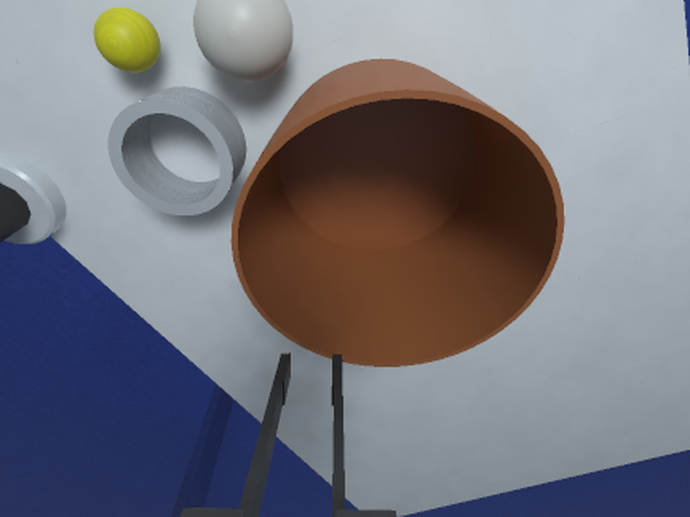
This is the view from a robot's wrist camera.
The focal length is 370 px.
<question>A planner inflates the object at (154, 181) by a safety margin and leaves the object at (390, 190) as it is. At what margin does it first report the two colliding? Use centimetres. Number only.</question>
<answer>2.6</answer>
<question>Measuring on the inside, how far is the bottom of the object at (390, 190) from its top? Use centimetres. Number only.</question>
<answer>14.0</answer>
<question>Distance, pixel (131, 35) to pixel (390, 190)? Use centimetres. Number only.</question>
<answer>23.4</answer>
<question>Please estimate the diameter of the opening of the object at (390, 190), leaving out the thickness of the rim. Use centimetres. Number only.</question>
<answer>18.3</answer>
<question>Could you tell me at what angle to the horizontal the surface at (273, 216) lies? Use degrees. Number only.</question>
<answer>88</answer>
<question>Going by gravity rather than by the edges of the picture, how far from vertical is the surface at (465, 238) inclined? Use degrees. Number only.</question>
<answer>2</answer>
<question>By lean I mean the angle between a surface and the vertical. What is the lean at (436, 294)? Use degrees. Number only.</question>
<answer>1</answer>
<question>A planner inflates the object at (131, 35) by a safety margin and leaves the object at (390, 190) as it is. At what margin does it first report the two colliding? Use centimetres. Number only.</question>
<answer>10.2</answer>
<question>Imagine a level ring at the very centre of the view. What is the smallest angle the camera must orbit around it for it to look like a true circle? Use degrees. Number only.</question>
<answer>35</answer>
